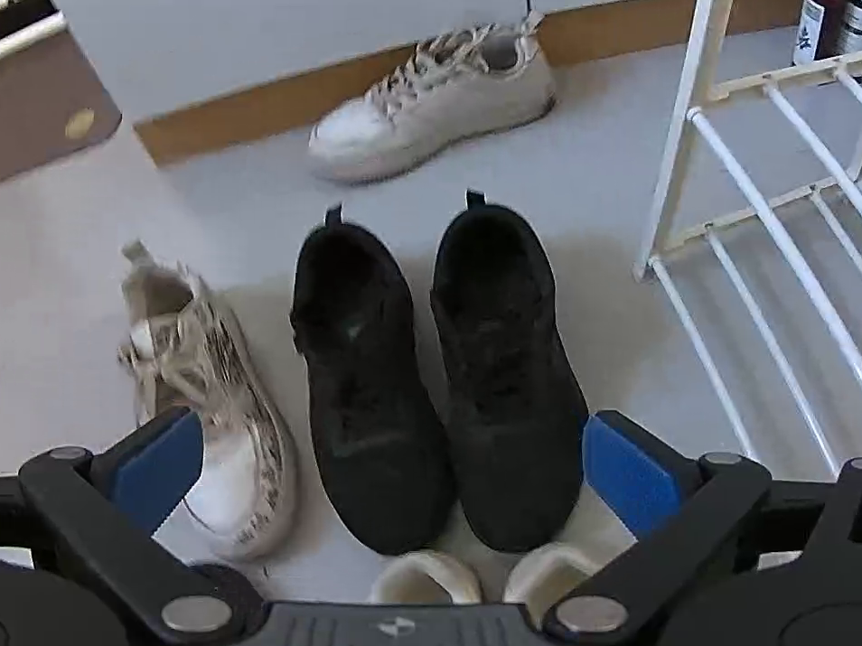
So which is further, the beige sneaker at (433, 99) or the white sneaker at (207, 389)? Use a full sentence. When the beige sneaker at (433, 99) and the white sneaker at (207, 389) are compared by camera distance, the farther is the beige sneaker.
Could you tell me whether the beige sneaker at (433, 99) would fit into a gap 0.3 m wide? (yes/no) Yes.
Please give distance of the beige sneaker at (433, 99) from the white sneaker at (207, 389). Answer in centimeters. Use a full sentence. Taking depth into account, the beige sneaker at (433, 99) and the white sneaker at (207, 389) are 36.4 cm apart.
